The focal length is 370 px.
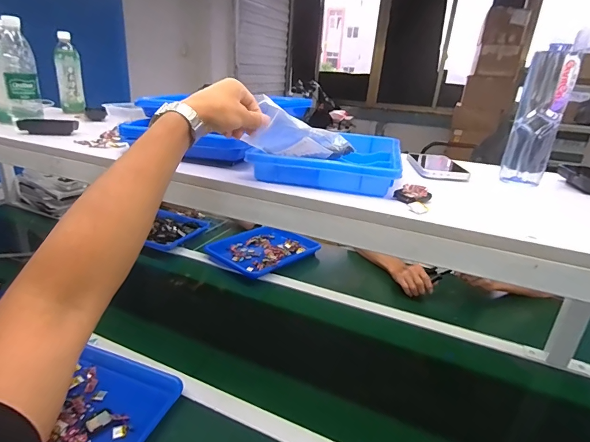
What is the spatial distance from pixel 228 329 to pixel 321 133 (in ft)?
3.23

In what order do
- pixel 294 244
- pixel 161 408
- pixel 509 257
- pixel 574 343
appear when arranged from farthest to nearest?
pixel 294 244 > pixel 574 343 > pixel 161 408 > pixel 509 257

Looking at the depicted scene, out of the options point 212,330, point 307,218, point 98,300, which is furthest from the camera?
point 212,330

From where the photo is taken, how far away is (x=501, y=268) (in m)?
0.43

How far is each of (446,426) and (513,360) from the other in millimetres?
271

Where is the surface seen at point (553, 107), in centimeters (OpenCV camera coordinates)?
(38.1, -16.8, 56.6)

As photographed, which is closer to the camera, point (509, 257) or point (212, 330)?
point (509, 257)

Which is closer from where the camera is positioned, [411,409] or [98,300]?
[98,300]

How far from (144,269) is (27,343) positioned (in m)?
1.25

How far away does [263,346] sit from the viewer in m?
1.28

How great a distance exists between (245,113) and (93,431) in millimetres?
554

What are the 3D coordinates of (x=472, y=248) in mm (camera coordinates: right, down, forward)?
(206, 33, 441)

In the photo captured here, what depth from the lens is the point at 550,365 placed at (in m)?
0.82

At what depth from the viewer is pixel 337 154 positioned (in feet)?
1.84

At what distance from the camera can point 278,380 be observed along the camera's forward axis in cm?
127.7

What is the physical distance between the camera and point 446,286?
111.8 cm

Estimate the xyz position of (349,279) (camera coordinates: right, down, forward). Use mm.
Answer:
(170, 186, 1177)

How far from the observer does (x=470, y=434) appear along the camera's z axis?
977mm

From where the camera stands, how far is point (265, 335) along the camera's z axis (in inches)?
50.72

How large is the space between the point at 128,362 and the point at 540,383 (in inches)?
35.27

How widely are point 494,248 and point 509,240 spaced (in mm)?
17

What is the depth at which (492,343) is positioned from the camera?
2.880 ft

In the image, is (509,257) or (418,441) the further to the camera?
(418,441)
